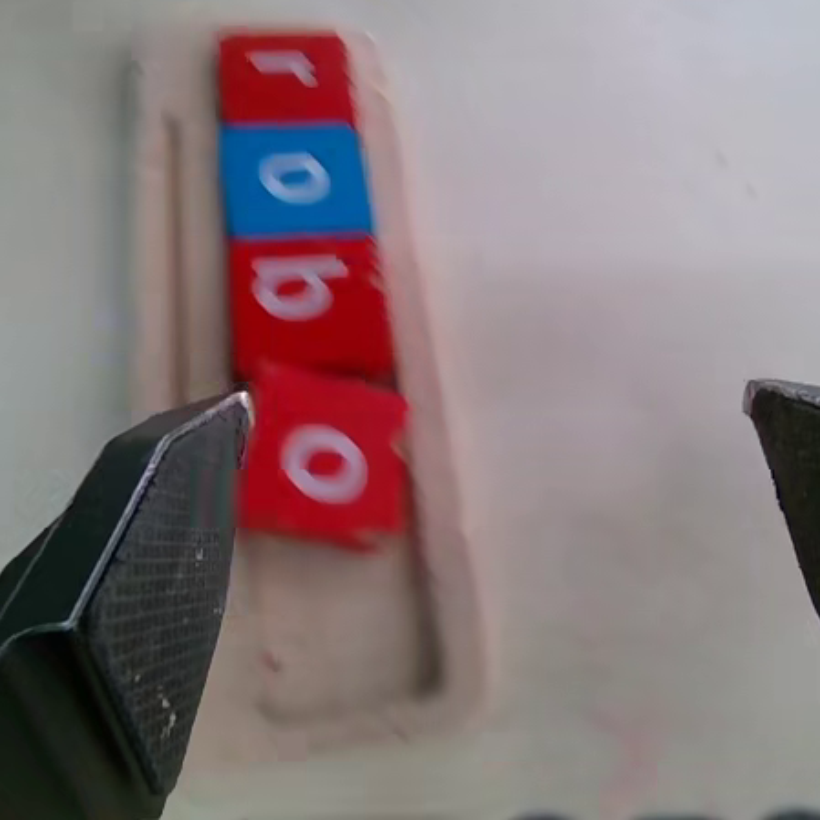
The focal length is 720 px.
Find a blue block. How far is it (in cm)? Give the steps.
Location: (291, 179)
Endpoints: (221, 184), (366, 180)
Size in the image = √((366 − 221)² + (184 − 180)²) = 145 px
Actual size ≈ 3.1 cm
Distance = focal length × actual size ÷ size in the image = 720 × 3.1 ÷ 145 = 15.4 cm
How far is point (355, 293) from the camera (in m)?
0.148
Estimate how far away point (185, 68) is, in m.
0.176
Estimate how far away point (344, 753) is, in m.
0.121
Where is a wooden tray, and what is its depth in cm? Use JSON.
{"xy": [344, 647], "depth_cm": 12.8}
